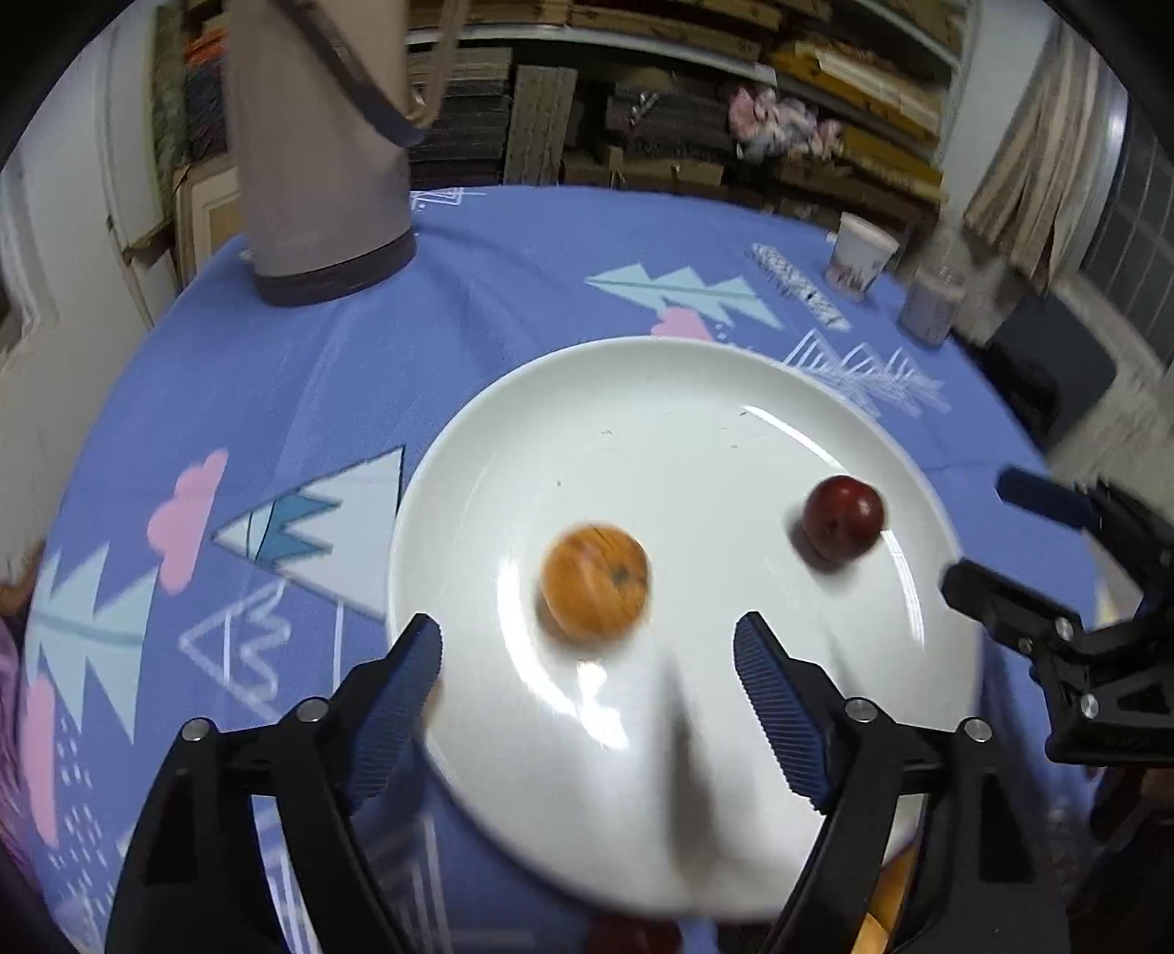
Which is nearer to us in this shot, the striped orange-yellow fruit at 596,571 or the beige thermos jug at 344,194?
The striped orange-yellow fruit is nearer the lens.

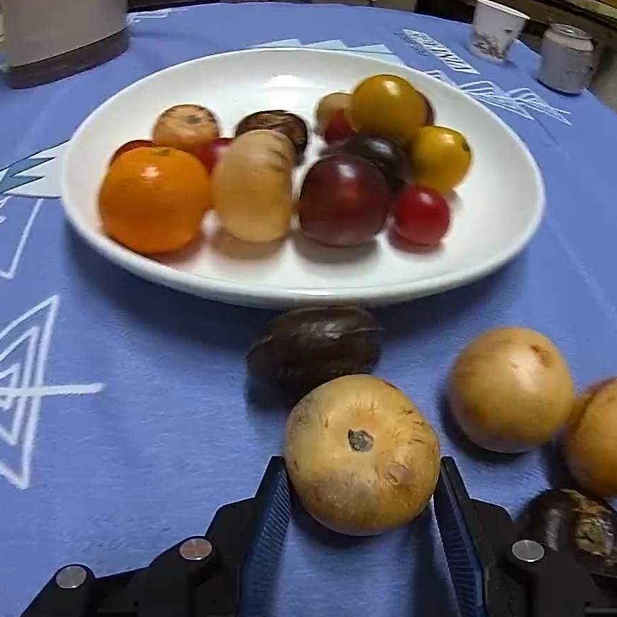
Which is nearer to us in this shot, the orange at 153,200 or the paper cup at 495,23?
The orange is nearer the lens.

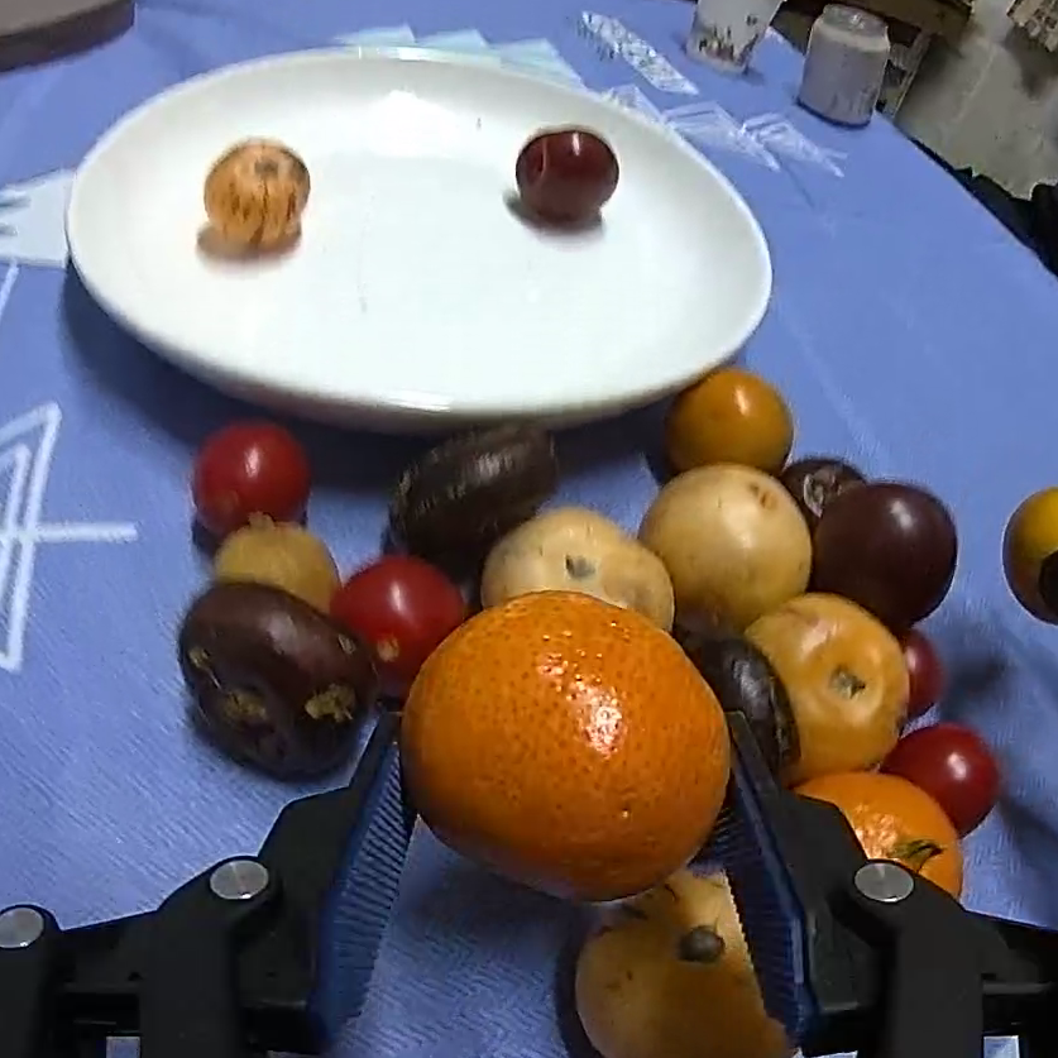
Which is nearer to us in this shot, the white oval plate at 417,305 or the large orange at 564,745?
The large orange is nearer the lens.

